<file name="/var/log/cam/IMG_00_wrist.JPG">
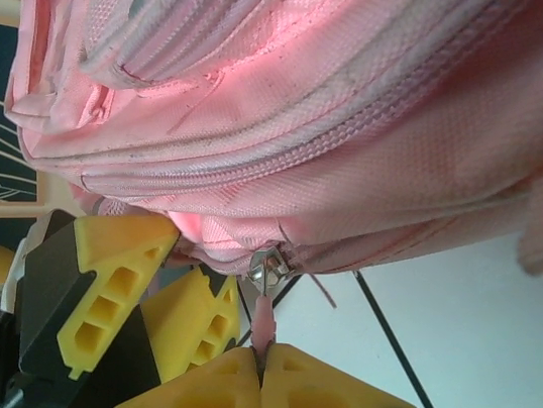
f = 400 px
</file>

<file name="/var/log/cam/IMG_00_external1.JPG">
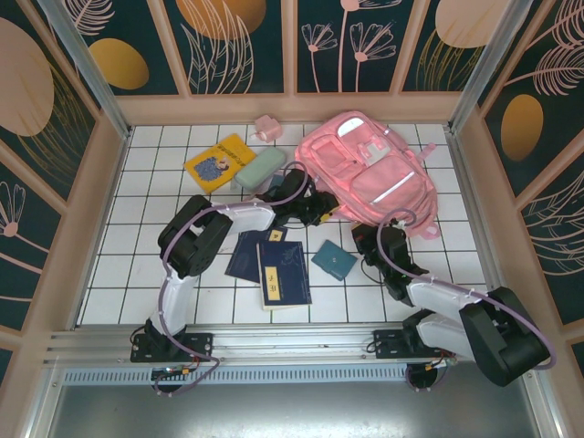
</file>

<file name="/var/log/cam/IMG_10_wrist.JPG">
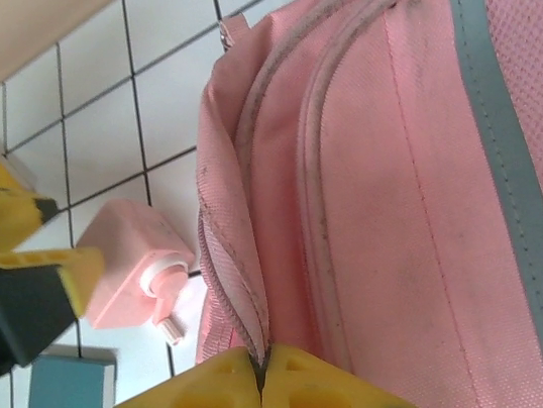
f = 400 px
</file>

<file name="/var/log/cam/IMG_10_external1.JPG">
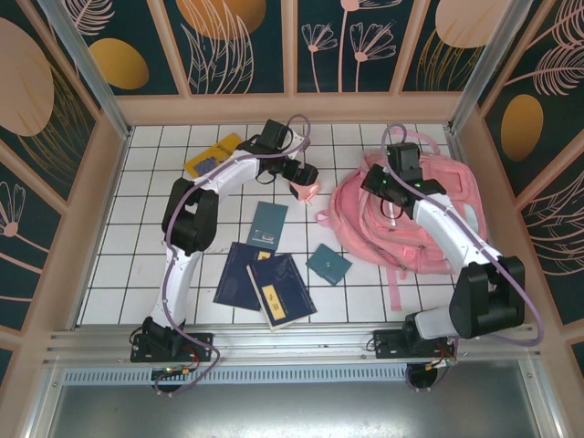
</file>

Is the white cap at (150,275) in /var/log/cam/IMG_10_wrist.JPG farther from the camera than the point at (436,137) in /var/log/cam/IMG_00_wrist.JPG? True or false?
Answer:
true
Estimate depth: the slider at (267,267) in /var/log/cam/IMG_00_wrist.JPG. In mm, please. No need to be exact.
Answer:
approx. 101 millimeters
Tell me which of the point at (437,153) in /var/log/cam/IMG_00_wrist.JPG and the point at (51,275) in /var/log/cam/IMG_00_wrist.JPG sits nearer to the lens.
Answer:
the point at (437,153) in /var/log/cam/IMG_00_wrist.JPG
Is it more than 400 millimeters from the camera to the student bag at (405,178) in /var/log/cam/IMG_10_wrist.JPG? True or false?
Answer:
false
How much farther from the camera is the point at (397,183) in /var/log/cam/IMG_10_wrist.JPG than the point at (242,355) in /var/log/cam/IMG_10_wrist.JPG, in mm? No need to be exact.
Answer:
approx. 86 millimeters
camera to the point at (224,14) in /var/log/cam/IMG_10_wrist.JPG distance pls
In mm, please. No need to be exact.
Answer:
approx. 340 millimeters
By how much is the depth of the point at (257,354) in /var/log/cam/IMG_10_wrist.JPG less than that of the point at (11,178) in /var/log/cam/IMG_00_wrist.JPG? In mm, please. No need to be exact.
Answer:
527 millimeters
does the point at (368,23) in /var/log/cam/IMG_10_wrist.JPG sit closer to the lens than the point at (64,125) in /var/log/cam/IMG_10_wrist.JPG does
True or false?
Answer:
true
